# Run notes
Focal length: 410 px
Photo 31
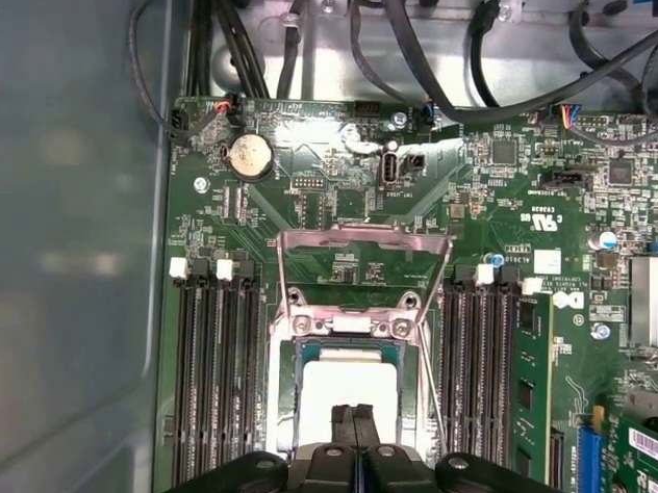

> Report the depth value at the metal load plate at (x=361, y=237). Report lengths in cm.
19.9 cm.
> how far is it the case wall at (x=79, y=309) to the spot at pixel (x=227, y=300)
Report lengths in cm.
6.7 cm.
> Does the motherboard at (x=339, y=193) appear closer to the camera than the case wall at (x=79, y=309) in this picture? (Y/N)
N.
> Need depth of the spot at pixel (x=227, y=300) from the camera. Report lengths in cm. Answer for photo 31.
19.3 cm.
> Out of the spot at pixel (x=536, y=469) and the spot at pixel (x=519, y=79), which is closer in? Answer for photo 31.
The spot at pixel (x=536, y=469).
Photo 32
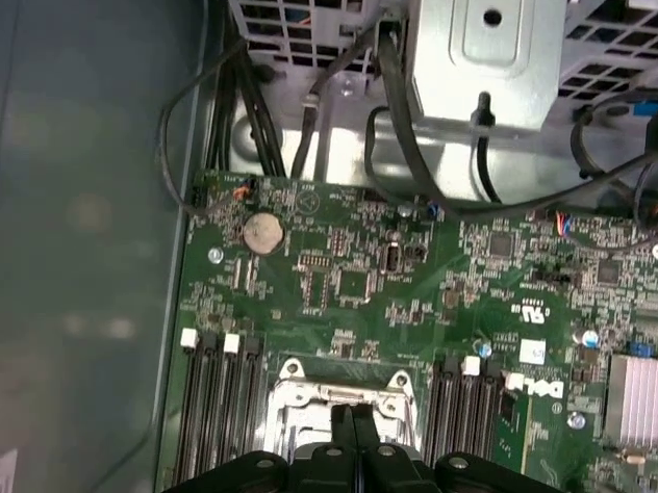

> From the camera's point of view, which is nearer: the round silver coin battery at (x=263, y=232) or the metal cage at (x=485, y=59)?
The metal cage.
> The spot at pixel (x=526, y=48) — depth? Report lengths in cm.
13.5 cm.
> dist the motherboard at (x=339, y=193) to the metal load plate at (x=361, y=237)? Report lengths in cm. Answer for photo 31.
2.4 cm.
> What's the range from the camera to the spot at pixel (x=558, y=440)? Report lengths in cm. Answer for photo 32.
21.1 cm.
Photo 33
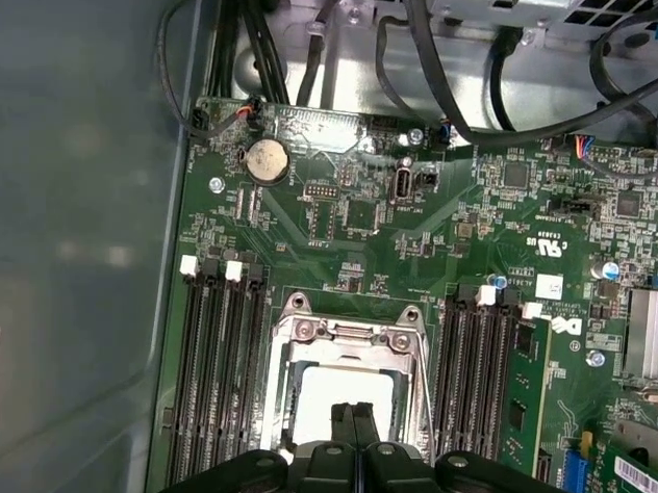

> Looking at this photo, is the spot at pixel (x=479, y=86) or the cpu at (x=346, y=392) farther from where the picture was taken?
The spot at pixel (x=479, y=86).
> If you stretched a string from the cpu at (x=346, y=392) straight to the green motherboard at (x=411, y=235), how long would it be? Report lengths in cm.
8.2 cm.
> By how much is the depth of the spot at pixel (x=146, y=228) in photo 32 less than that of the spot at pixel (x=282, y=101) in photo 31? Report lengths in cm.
3.0 cm.
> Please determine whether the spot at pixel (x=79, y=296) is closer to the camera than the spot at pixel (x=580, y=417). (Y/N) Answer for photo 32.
Y.
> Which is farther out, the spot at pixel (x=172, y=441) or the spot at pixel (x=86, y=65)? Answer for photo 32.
The spot at pixel (x=172, y=441).
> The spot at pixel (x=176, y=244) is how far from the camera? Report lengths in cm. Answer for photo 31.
19.8 cm.
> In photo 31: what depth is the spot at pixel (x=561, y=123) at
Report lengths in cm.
20.4 cm.
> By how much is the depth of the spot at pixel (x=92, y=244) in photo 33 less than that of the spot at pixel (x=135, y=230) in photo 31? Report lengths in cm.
3.9 cm.
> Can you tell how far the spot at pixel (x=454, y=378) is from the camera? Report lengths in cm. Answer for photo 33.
19.8 cm.
